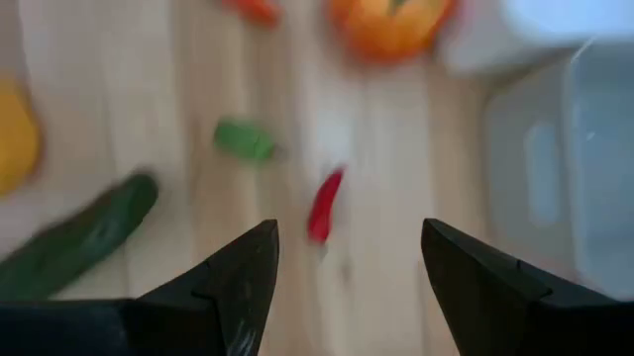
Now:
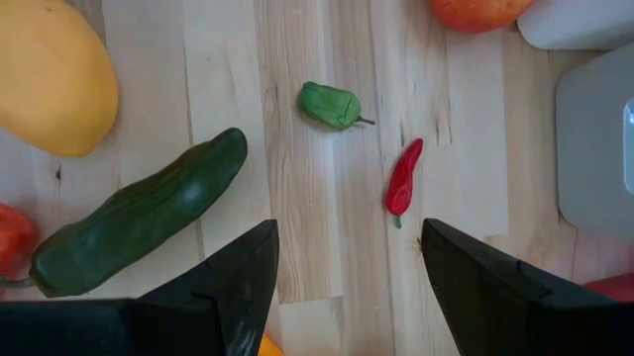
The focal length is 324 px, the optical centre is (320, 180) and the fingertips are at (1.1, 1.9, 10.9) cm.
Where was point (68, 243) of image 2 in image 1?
out of view
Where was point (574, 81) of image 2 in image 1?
[496, 107]
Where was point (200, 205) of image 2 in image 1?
[109, 246]
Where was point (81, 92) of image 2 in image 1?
out of view
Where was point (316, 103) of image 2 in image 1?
[232, 139]
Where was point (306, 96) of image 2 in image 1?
[220, 133]
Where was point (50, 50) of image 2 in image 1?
out of view
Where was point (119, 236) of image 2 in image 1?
[32, 277]
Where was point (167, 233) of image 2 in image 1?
[79, 273]
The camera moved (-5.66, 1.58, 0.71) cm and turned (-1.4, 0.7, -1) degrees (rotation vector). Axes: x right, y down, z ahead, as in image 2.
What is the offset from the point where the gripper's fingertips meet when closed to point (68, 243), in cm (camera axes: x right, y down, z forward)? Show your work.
Match in image 1: out of view, so can't triangulate
Depth ≈ 16.2 cm
Right of the camera ≈ -12.8 cm
Down from the camera ≈ 3.2 cm
Offset = (right, down, depth) − fingertips = (-12.8, 3.2, 16.2) − (1.1, 1.9, 10.9) = (-13.9, 1.3, 5.3) cm
Between the fingers? no
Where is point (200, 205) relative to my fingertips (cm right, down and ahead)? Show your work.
Match in image 1: (109, 246)
Lens distortion: small
Without the rotation = (109, 246) rotated by (1.4, -0.7, 1) degrees = (103, 235)
Shift in x = 103 − 200 = -97 px
Pixels from centre = 103 − 320 = -217 px
Depth = (focal length × move right − pixels from centre × move ahead) ÷ shift = (324 × (-5.66) − (-217) × 0.71) ÷ (-97) = (-1833.84 − (-154.07)) ÷ (-97) = -1679.77 ÷ (-97) = 17.3 cm
Right of the camera = (x − centre x) × depth ÷ focal length = (200 − 320) × 17.3 ÷ 324 = -6.4 cm
Down from the camera = (y − centre y) × depth ÷ focal length = (205 − 180) × 17.3 ÷ 324 = 1.3 cm
Offset = (right, down, depth) − fingertips = (-6.4, 1.3, 17.3) − (1.1, 1.9, 10.9) = (-7.5, -0.6, 6.4) cm
Between the fingers? no
